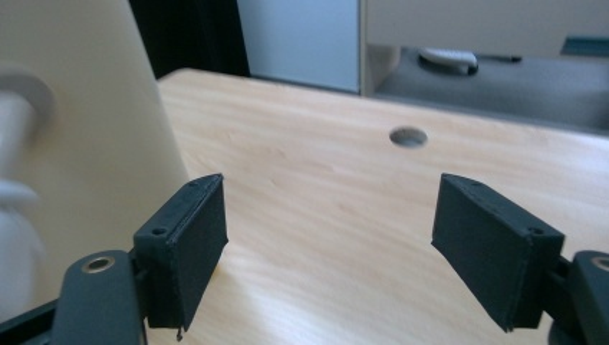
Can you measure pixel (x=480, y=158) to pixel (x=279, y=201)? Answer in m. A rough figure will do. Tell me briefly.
Just about 0.24 m.
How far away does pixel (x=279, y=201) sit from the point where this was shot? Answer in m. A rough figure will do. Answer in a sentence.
I'd say 0.35 m.
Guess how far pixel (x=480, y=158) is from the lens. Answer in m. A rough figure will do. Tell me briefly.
0.37 m, roughly.
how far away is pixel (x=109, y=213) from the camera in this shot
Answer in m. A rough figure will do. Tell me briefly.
Estimated at 0.18 m.
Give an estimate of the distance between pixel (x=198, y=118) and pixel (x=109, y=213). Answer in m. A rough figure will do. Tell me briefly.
Roughly 0.37 m in a straight line.
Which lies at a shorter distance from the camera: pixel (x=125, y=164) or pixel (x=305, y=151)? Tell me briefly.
Going with pixel (x=125, y=164).
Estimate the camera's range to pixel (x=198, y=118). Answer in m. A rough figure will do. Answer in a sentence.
The depth is 0.53 m.
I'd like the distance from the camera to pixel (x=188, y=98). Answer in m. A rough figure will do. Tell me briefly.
0.60 m.
